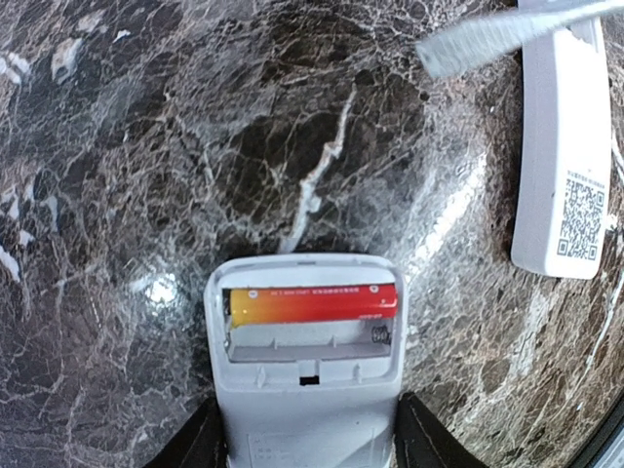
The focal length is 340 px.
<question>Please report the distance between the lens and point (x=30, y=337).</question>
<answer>3.6 inches</answer>
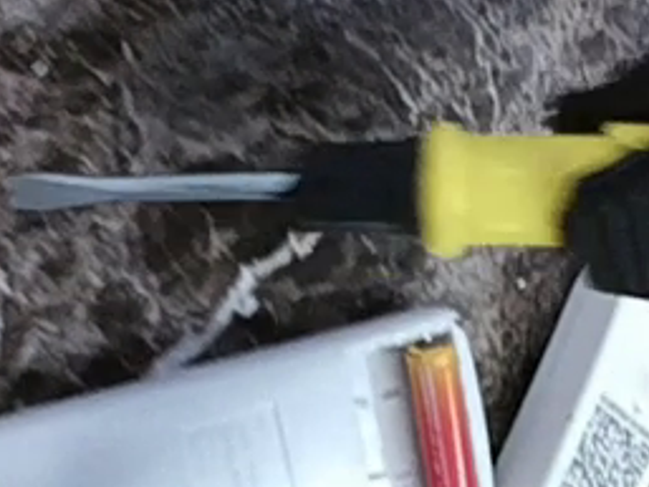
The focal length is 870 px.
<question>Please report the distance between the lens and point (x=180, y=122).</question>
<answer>6.6 inches</answer>
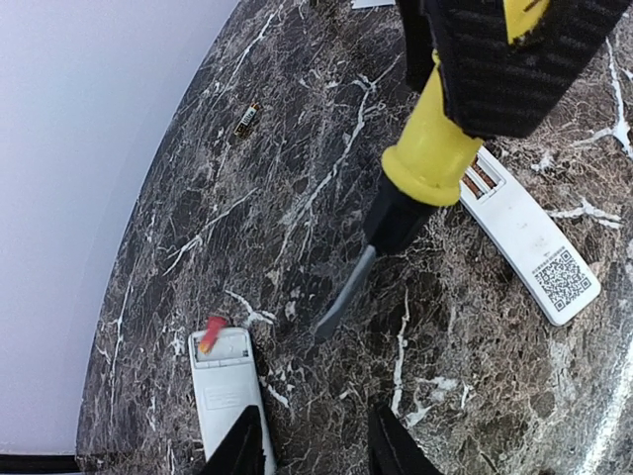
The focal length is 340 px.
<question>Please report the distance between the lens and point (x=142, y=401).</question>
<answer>14.2 inches</answer>
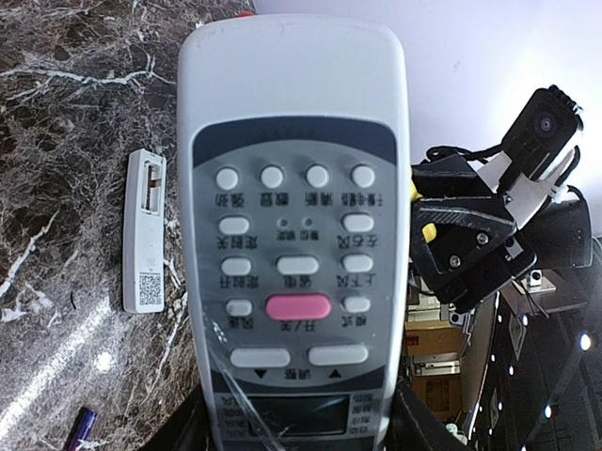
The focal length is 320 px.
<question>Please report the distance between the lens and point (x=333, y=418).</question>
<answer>2.9 inches</answer>
